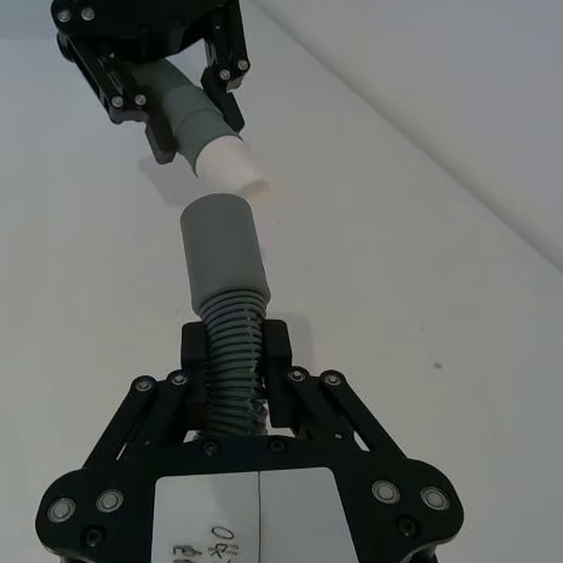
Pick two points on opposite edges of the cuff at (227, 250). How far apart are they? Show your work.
Real size ≈ 2.8 cm
Endpoints: (185, 258), (258, 245)
Apparent size = √((258 - 185)² + (258 - 245)²) = 74 px
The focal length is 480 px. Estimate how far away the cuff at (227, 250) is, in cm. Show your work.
Depth = focal length × real size / apparent size = 480 × 2.8 / 74 = 18.2 cm
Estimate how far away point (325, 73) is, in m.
0.491
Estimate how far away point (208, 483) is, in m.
0.108
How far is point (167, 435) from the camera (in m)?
0.138
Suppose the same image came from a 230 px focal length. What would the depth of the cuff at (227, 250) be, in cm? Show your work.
Depth = focal length × real size / apparent size = 230 × 2.8 / 74 = 8.7 cm
